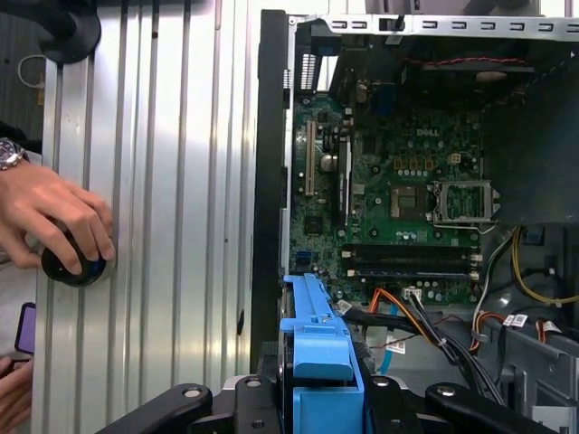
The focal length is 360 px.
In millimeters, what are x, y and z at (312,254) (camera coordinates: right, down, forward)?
(29, 39, 420)

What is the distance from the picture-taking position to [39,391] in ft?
1.425

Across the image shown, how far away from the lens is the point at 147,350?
0.438 metres

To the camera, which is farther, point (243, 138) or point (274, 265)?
point (243, 138)

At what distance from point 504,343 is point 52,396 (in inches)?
20.39

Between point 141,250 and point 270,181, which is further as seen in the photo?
point 141,250

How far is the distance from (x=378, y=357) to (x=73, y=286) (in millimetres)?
352

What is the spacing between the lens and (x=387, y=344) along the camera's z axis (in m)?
0.368

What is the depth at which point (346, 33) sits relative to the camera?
27.0cm

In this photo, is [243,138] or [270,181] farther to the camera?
[243,138]

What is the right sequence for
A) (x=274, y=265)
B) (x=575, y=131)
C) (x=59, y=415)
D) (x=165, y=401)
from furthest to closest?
(x=59, y=415) → (x=575, y=131) → (x=274, y=265) → (x=165, y=401)

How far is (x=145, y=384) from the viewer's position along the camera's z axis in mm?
437

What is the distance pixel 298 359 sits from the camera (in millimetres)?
108

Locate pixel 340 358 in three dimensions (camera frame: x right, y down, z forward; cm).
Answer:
(1.6, 4.1, 10.8)

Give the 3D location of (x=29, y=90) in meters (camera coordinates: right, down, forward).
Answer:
(-0.958, -0.484, 1.318)

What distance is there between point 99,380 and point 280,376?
0.416 m

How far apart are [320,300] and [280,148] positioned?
0.140 metres

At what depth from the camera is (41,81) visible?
1.321m

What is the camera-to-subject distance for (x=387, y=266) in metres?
0.412

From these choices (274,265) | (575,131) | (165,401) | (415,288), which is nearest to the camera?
(165,401)

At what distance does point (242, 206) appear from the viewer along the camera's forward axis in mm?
444

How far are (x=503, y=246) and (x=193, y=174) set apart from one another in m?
0.377

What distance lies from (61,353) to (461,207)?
515mm
